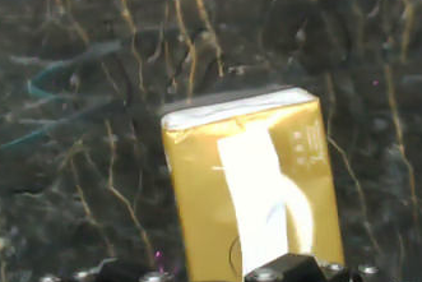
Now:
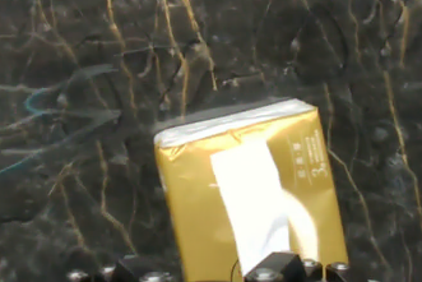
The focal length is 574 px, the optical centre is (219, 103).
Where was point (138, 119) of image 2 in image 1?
[146, 101]
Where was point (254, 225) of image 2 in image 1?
[255, 208]
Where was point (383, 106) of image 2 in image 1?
[383, 98]
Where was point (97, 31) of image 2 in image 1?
[109, 16]
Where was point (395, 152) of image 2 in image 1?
[393, 143]
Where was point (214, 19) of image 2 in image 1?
[222, 9]
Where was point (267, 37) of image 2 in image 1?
[272, 27]
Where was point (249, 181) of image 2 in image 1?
[248, 166]
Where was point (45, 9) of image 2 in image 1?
out of view
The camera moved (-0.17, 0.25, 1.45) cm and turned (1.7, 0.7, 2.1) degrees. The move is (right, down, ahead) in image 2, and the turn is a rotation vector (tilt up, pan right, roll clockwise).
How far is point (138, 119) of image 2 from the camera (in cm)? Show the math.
Match in image 1: (146, 101)
Lens distortion: small
With the camera's turn undone = (146, 101) rotated by (-1.7, -0.7, -2.1) degrees = (139, 121)
Shift in y = 121 - 119 = 2 px, too small to triangulate
Estimated depth ≈ 35.1 cm
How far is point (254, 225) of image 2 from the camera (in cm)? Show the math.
Match in image 1: (255, 208)
Lens distortion: small
With the camera's turn undone = (255, 208) rotated by (-1.7, -0.7, -2.1) degrees = (252, 224)
Shift in x = 252 - 254 = -2 px, too small to triangulate
Estimated depth ≈ 26.4 cm
